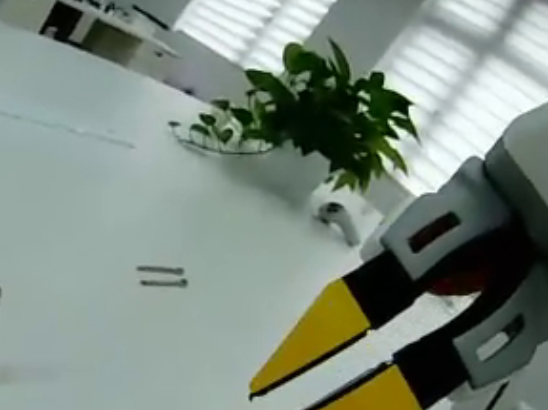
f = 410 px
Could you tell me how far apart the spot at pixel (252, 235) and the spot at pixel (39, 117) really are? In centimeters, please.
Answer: 34.0 cm
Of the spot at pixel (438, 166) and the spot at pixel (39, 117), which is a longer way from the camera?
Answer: the spot at pixel (438, 166)
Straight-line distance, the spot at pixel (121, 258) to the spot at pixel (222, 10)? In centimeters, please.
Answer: 388.7 cm
